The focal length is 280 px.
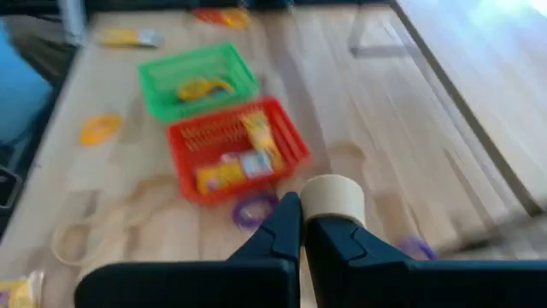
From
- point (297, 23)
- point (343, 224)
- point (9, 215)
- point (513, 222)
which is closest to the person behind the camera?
point (343, 224)

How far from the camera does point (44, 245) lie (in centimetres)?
31.1

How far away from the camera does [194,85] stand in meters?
0.424

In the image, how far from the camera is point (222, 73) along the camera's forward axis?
47.5 centimetres

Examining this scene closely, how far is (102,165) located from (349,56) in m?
0.458

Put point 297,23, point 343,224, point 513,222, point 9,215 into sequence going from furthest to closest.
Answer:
point 297,23
point 513,222
point 9,215
point 343,224

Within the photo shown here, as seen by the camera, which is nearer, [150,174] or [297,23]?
[150,174]

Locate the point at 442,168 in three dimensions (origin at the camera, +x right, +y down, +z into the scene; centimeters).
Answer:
(23.6, 2.1, 39.8)

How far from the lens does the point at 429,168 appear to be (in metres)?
0.397

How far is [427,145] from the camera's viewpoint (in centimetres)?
42.2

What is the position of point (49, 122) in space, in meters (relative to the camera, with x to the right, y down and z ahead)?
(-0.341, -0.046, 0.406)

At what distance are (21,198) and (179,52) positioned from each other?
12.92 inches

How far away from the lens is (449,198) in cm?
37.1

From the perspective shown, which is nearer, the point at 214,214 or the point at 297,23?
the point at 214,214

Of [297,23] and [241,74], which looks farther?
[297,23]

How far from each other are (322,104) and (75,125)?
0.379m

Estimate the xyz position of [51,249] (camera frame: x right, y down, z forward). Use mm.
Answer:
(-256, 108, 309)

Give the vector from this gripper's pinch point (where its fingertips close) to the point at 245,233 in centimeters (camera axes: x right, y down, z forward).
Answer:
(-5.0, 7.7, 22.2)

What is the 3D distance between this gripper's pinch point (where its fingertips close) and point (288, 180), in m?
0.263

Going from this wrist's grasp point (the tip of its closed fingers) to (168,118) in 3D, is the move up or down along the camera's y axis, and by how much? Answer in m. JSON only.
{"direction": "up", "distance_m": 0.066}

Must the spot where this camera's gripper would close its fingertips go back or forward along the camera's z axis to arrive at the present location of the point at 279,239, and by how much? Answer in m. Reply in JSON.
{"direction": "back", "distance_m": 0.042}

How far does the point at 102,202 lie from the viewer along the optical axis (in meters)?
0.343

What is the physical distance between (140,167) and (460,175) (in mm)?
447

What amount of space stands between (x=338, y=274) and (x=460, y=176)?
0.408m

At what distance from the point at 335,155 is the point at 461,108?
25.2 cm

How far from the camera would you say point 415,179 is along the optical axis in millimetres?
386

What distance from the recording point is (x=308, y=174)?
38.1 cm
